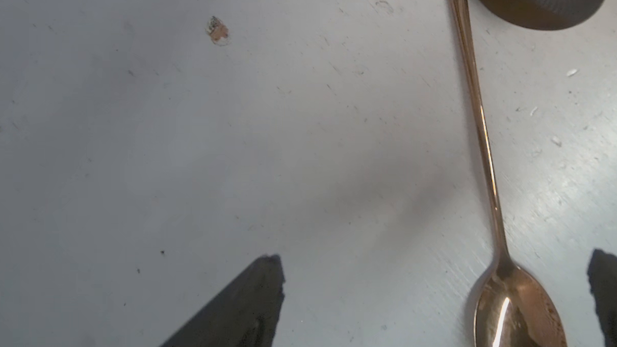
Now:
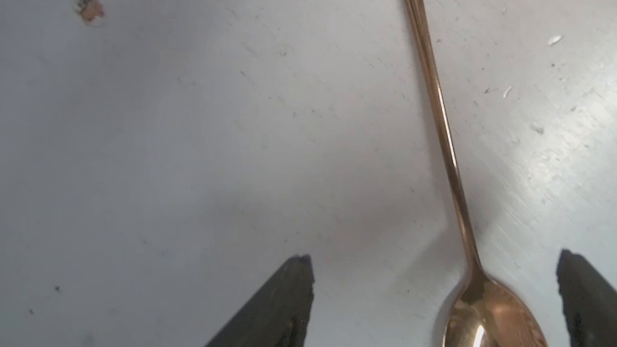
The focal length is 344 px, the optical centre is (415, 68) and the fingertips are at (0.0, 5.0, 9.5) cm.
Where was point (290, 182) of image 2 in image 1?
[357, 174]
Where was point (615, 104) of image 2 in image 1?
out of view
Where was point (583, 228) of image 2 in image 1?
[592, 226]
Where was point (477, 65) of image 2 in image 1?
[510, 89]
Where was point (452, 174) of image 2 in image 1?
[488, 174]
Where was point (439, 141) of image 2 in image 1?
[479, 147]
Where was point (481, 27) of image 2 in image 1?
[514, 60]
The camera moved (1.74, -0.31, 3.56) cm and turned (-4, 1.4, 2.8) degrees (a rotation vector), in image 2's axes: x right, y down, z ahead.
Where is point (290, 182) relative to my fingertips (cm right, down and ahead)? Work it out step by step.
Match in image 1: (357, 174)
Lens distortion: small
Corrected for the turn = (357, 174) rotated by (4, -1.4, -2.8) degrees = (354, 151)
Disparity in x = 354 - 290 = 64 px
Pixels from centre = 354 - 415 = -61 px
Depth = (focal length * move right - pixels from centre * move ahead) / disparity = (344 * 1.74 - (-61) * 3.56) / 64 = (598.56 - (-217.16)) / 64 = 815.72 / 64 = 12.7 cm
Right of the camera ≈ -4.7 cm
Down from the camera ≈ 4.0 cm
From the fingertips = (right, down, depth) - fingertips = (-4.7, 4.0, 12.7) - (0.0, 5.0, 9.5) = (-4.7, -1.0, 3.2) cm
Would closing now pinch that exact spot? no
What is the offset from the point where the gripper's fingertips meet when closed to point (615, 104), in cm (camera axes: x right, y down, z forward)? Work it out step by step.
Match in image 1: out of view, so can't triangulate
Estimated depth ≈ 12.0 cm
Right of the camera ≈ 6.9 cm
Down from the camera ≈ 1.1 cm
From the fingertips = (right, down, depth) - fingertips = (6.9, 1.1, 12.0) - (0.0, 5.0, 9.5) = (6.9, -3.9, 2.5) cm
Would closing now pinch that exact spot? no
